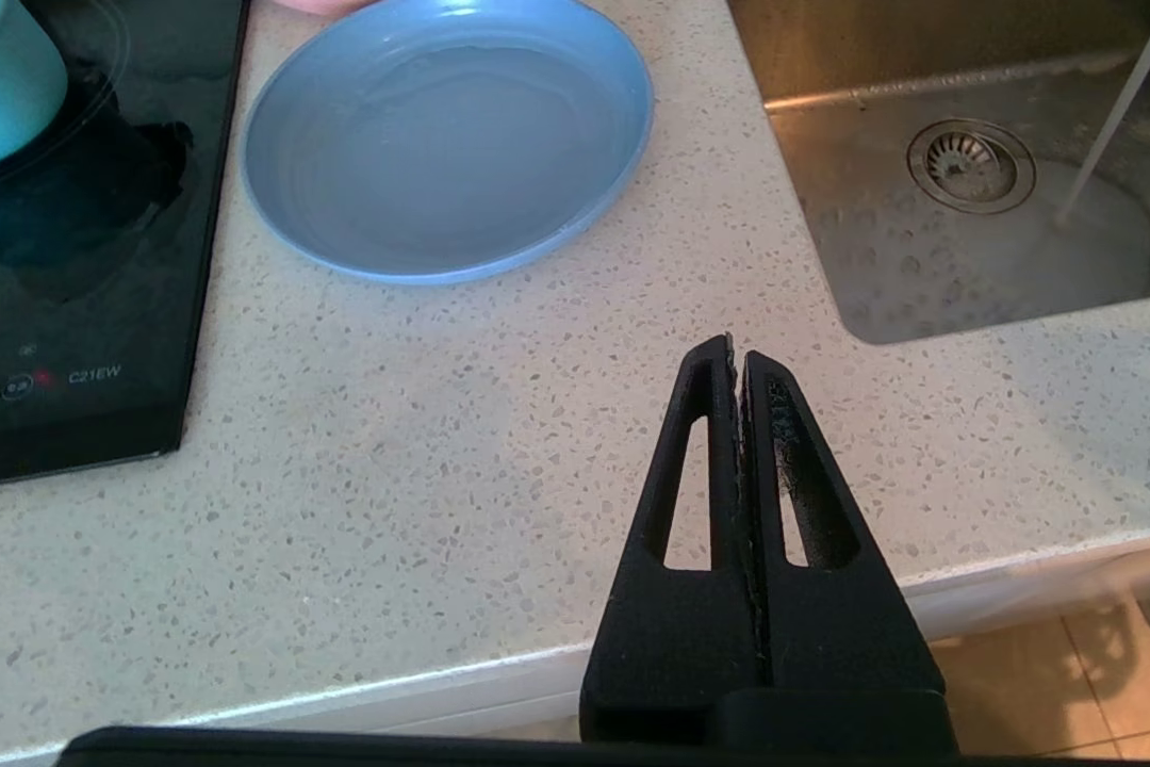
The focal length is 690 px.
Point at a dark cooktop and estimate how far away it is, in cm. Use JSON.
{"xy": [100, 198], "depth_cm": 35.1}
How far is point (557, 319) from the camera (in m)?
0.309
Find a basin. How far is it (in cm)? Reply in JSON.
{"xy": [942, 97], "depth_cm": 64.9}
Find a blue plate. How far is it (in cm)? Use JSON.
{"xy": [450, 120], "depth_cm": 37.3}
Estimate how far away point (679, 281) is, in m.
0.315
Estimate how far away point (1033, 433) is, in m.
0.275
